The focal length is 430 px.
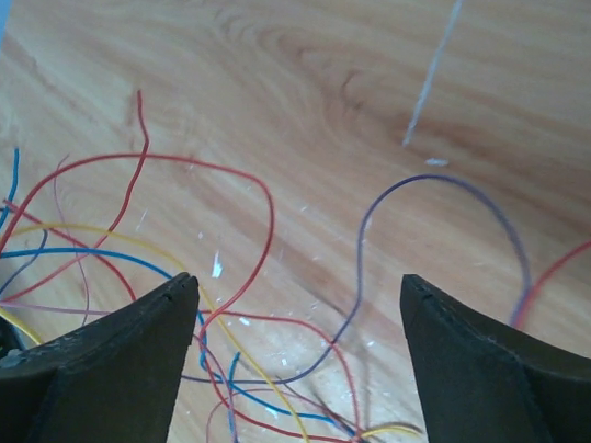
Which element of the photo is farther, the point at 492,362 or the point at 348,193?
the point at 348,193

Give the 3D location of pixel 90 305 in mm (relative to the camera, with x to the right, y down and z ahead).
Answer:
(-184, 75, 382)

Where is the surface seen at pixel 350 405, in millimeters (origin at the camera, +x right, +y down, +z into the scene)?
(29, 98, 226)

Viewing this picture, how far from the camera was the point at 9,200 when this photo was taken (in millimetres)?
494

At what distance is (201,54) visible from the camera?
0.314m

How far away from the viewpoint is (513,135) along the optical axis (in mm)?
187

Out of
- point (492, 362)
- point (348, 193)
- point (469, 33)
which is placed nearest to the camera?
point (492, 362)

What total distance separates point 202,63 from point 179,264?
0.487 feet

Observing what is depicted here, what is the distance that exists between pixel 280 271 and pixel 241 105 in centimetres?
11.4

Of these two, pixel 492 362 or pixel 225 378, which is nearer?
pixel 492 362

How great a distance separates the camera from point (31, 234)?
0.459 meters

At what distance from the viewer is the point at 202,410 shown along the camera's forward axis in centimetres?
29.1

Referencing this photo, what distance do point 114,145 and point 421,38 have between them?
0.899 feet

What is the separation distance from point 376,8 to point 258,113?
9.4 centimetres

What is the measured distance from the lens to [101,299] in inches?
14.63

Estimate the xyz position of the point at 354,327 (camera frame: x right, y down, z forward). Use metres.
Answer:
(0.032, 0.057, 0.227)

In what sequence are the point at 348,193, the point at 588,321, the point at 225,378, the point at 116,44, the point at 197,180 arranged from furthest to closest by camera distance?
the point at 116,44, the point at 197,180, the point at 225,378, the point at 348,193, the point at 588,321

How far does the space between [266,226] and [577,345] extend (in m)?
0.171

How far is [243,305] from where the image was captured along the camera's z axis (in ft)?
0.900

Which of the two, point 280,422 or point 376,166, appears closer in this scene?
point 376,166

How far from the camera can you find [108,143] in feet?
1.246

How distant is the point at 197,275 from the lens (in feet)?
0.987

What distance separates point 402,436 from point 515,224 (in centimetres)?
11.6
